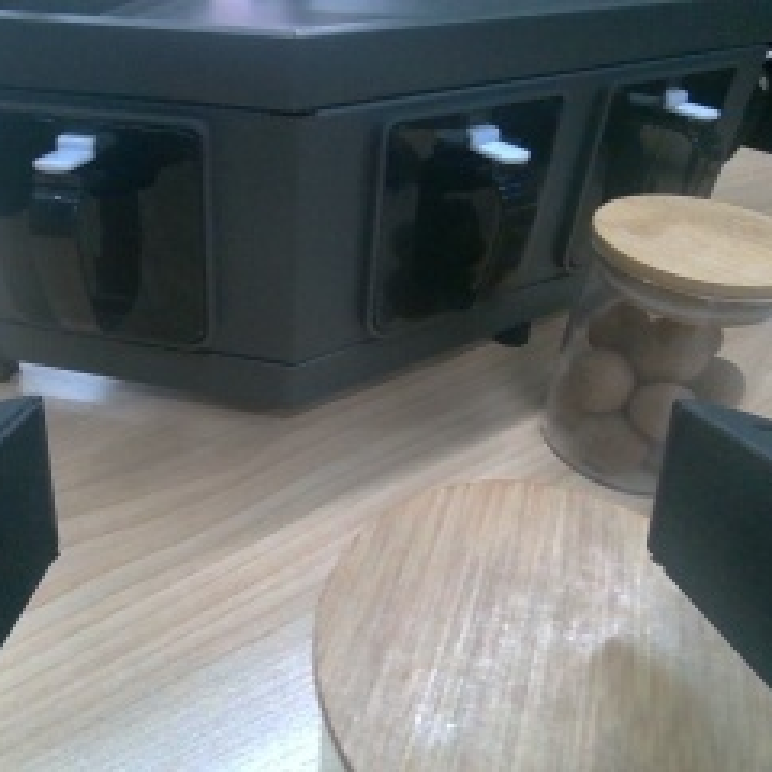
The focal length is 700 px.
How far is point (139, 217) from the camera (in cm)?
22.3
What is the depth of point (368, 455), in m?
0.252
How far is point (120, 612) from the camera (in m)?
0.196
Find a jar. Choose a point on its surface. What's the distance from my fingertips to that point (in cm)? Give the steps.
Where the fingertips would meet: pixel (351, 434), depth ≈ 11.4 cm
Jar: pixel (702, 275), depth ≈ 19.0 cm
Ahead = object depth − fingertip depth = 19.0 − 11.4 = 7.6 cm
Right of the fingertips ≈ 10.3 cm
Down from the fingertips ≈ -3.9 cm
Total distance = √(ahead² + right² + down²) = √(7.6² + 10.3² + (-3.9)²) = 13.4 cm
